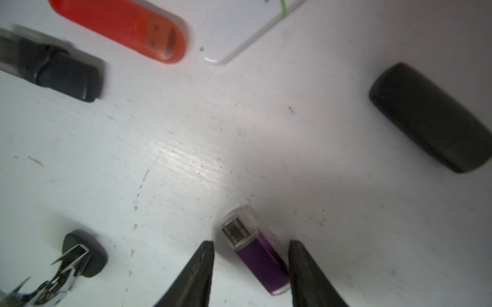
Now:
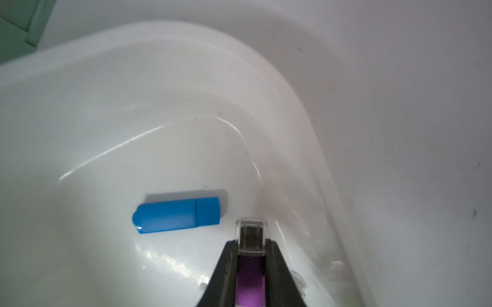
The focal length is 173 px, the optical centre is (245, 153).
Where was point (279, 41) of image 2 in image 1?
out of view
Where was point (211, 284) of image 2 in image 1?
on the gripper
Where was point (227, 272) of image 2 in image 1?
on the gripper
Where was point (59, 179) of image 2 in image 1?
out of view
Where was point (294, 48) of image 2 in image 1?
out of view
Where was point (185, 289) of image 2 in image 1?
out of view
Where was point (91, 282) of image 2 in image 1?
out of view
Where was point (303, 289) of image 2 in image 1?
out of view
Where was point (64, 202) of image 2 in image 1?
out of view
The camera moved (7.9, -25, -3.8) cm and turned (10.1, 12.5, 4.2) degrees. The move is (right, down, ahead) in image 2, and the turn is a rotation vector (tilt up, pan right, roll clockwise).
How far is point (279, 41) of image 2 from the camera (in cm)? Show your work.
In image 1: out of view, so can't triangulate
Estimated depth ~ 12.0 cm
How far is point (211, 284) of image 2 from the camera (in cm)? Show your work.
In image 1: it moves with the camera, so can't triangulate
Estimated depth ~ 6.6 cm
